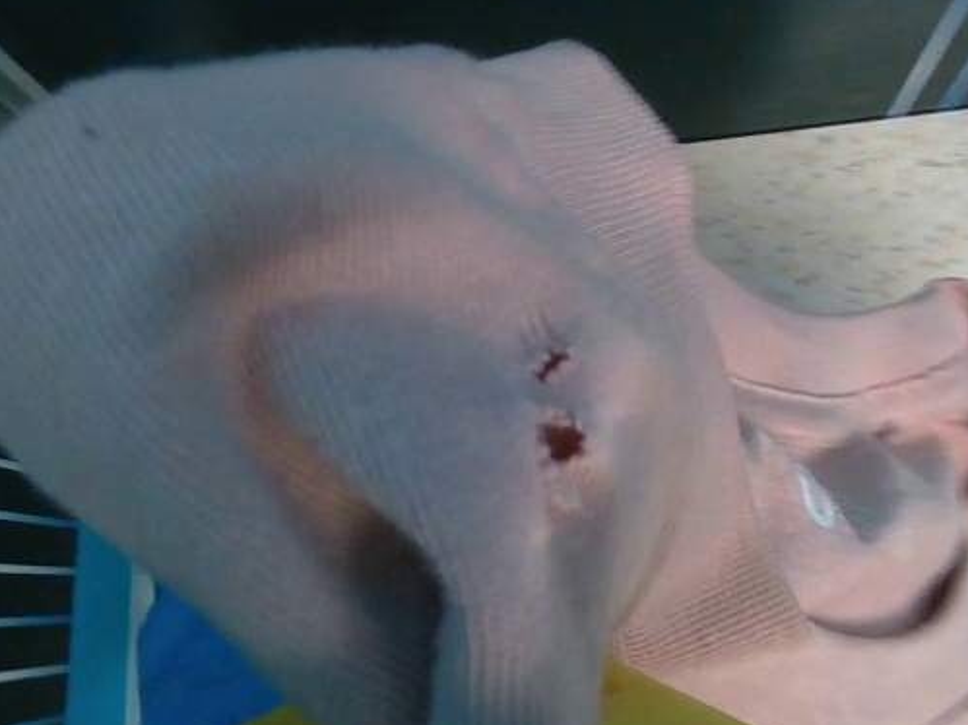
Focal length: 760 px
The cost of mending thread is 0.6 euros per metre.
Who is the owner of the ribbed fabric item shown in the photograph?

The photograph does not show this.

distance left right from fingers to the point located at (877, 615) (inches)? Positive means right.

+4.5

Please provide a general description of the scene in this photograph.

A piece of pale pink ribbed fabric with two small dark holes fills much of the view. More pink fabric lies to its right, near a speckled light surface. The background at the top is dark, and some blue material is visible at the lower left.

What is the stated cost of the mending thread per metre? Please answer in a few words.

0.6 euros per metre

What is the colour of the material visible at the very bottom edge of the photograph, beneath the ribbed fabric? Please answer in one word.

Yellow

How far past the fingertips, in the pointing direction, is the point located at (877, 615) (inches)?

4.2

